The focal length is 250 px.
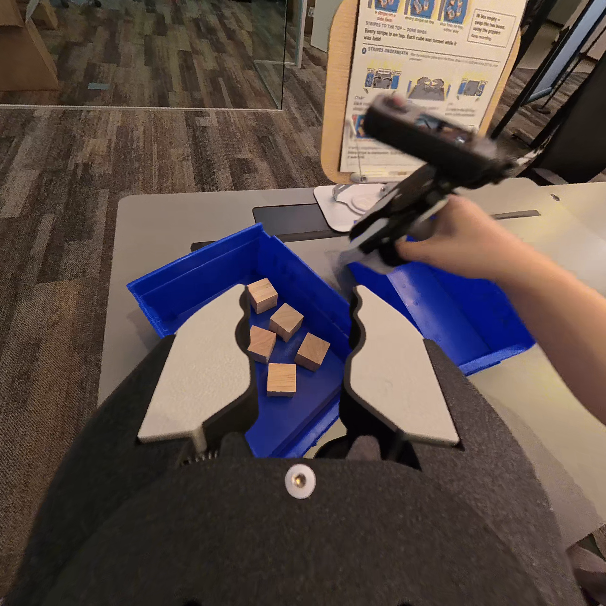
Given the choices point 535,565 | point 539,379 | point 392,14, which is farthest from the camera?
point 539,379

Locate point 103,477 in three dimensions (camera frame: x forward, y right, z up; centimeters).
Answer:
(5.3, -4.1, -3.6)

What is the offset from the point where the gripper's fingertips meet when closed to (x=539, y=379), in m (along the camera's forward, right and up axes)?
(0.306, 0.420, -0.144)

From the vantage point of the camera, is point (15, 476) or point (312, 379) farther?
point (15, 476)

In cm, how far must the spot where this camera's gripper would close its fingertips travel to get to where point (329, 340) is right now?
28.7

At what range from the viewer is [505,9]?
0.390 meters

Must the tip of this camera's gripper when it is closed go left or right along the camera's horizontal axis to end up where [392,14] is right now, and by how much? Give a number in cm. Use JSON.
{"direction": "right", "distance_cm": 12.5}

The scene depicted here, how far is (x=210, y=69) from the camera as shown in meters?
2.808

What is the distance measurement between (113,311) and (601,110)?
6.256 feet

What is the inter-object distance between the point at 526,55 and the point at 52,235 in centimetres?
744.5

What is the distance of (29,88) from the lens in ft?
6.848

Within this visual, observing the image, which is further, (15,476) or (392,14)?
(15,476)

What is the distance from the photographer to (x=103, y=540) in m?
0.042

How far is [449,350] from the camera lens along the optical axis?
1.497ft

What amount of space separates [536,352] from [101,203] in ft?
6.735

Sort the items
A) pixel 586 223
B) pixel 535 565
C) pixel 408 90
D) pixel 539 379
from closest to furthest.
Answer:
pixel 535 565
pixel 408 90
pixel 539 379
pixel 586 223

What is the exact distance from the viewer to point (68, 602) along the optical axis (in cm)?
3.6

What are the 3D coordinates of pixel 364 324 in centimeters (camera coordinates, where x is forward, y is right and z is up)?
(9.9, 2.4, -0.8)

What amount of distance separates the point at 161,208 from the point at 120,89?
9.242 feet

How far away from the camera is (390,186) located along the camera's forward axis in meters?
0.638

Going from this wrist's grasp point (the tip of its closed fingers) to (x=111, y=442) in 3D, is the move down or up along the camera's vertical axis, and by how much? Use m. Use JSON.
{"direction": "down", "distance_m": 0.040}

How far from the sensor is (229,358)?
82 mm

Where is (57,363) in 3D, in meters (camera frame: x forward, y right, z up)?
(1.015, -0.978, -0.241)

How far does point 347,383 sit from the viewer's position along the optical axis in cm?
7.5

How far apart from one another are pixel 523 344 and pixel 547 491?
207 mm

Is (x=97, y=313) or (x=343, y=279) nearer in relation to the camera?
(x=343, y=279)

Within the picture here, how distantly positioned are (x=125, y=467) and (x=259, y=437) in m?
0.321
